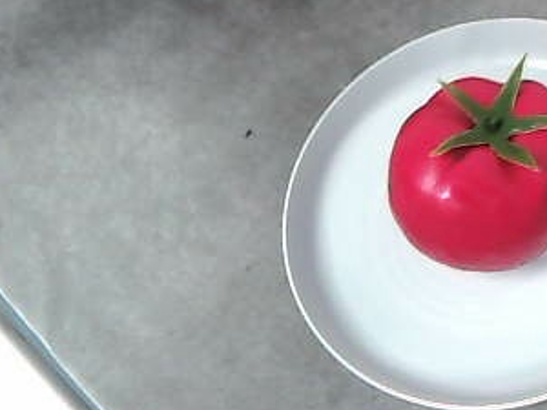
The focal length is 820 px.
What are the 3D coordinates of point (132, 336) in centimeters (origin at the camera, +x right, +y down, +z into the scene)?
(-7.0, 6.6, 42.3)

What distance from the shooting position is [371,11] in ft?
1.449

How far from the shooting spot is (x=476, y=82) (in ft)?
1.092

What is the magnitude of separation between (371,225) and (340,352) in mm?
66

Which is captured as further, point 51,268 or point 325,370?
point 51,268

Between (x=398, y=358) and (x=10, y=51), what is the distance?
0.333 metres

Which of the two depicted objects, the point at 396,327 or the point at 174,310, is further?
the point at 174,310

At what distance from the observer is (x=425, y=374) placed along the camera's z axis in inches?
13.57

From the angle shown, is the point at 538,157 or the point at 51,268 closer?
the point at 538,157

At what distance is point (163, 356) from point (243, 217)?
7.9 cm

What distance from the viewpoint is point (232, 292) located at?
0.408 meters

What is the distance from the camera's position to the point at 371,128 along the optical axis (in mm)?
406

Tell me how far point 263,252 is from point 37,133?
0.581ft

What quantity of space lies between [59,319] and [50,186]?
8.3 cm

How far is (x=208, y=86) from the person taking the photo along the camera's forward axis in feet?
1.538

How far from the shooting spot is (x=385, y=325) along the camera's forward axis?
0.363 m

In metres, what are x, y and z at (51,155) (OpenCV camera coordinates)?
(-0.126, -0.028, 0.497)

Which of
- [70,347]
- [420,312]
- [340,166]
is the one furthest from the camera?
[70,347]

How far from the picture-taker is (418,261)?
14.52 inches

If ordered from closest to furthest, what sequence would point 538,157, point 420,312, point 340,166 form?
point 538,157
point 420,312
point 340,166

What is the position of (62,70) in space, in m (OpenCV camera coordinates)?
(-0.125, -0.080, 0.522)

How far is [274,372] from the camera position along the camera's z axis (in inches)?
14.99
